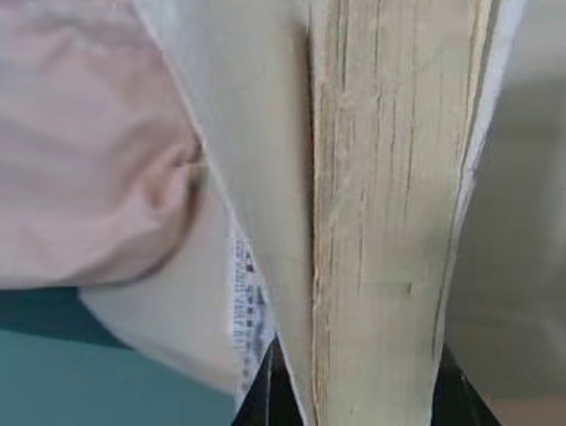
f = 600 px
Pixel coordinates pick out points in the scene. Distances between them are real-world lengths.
The Euclidean distance from pixel x=348, y=224 to pixel x=373, y=16 measures 2.4 cm.
Along the camera's viewing axis, pixel x=15, y=43 is 35.9 cm out.
Seen from the camera, of pixel x=210, y=229 and pixel x=348, y=224 the further one is pixel x=210, y=229.
The range from the camera to pixel x=373, y=16 is 6.9 cm.
The Euclidean distance from pixel x=0, y=90 to pixel x=499, y=24 measures 34.8 cm.
When pixel x=0, y=90 and pixel x=283, y=102 are compared by camera distance, the farther is pixel x=0, y=90.
The distance from the camera to pixel x=499, y=24 is 6.9 cm.
